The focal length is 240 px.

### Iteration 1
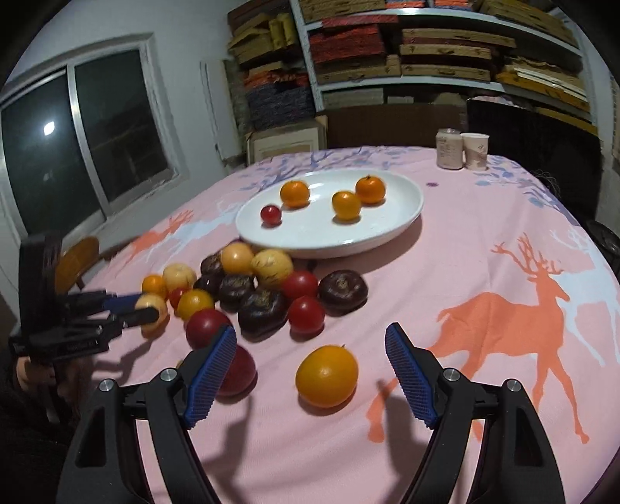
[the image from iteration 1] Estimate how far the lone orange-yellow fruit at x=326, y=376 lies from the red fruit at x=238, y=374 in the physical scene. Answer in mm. Approximately 58 millimeters.

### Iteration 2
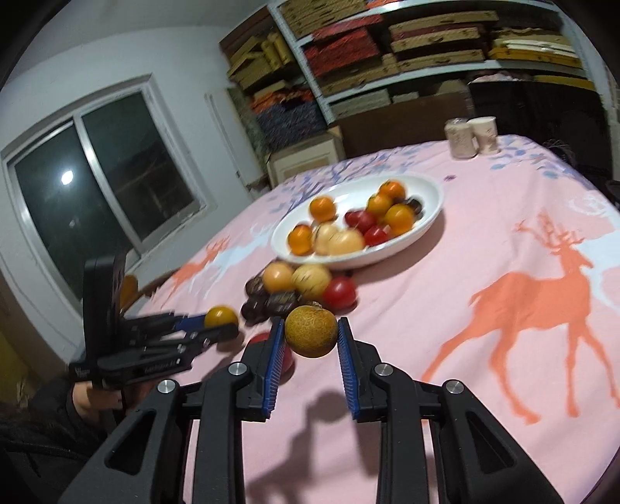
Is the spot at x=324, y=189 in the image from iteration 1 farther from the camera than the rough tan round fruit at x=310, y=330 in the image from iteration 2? Yes.
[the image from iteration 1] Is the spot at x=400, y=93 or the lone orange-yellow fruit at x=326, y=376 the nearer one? The lone orange-yellow fruit at x=326, y=376.

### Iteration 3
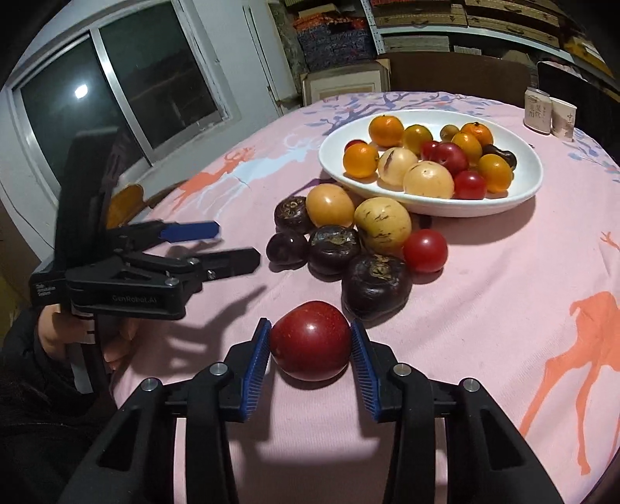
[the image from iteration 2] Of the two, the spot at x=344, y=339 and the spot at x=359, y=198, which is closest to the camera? The spot at x=344, y=339.
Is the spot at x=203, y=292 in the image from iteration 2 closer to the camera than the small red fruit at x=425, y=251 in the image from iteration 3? No.
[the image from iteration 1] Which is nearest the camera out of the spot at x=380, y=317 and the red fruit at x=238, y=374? The red fruit at x=238, y=374.
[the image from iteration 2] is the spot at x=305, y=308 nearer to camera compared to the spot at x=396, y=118 Yes.
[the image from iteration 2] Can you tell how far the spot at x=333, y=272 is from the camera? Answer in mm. Approximately 282 millimeters.
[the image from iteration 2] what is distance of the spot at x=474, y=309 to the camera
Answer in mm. Approximately 159 millimeters.
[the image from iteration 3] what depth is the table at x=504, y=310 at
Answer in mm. Approximately 110 millimeters.
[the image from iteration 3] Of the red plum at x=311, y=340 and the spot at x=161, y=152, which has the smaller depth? The red plum at x=311, y=340.
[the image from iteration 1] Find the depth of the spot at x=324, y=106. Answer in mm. Approximately 1326 millimeters.
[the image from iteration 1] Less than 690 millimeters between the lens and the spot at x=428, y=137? No.
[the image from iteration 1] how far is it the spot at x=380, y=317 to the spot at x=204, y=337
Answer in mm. Approximately 137 millimeters.
